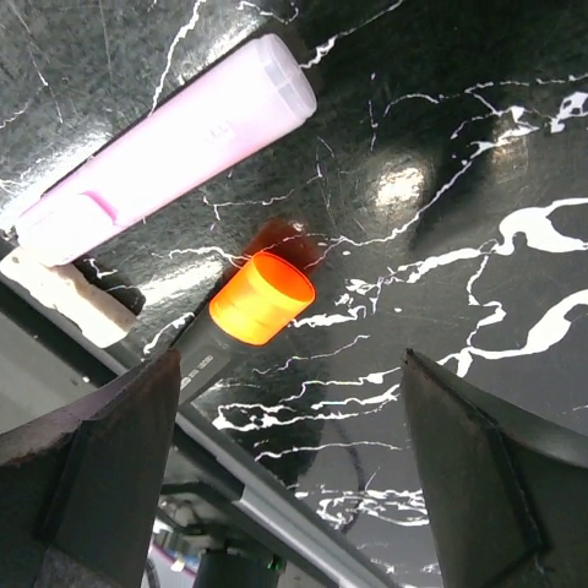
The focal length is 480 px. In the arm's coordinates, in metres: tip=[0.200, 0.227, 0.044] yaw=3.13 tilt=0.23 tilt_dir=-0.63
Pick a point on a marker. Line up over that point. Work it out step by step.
Marker: at (261, 298)
Where the gripper would land: (301, 307)
Gap right in the picture ~ -0.013 m
Gap up in the picture ~ 0.005 m
Picture right, in the arm's axes = (cos(yaw), sin(yaw)) = (cos(3.13), sin(3.13)) = (-1.000, 0.012)
Picture up, in the arm's axes = (-sin(yaw), cos(yaw)) = (-0.012, -1.000)
Move = gap right * picture right + gap up * picture up = -0.013 * (-1.000, 0.012) + 0.005 * (-0.012, -1.000) = (0.013, -0.005) m
New position = tip + move = (0.200, 0.227) + (0.013, -0.005) = (0.213, 0.222) m
Length of the move = sqrt(0.013**2 + (-0.005)**2) = 0.014 m
Lined up before the move (within 0.02 m)? 0.014 < 0.02, so yes
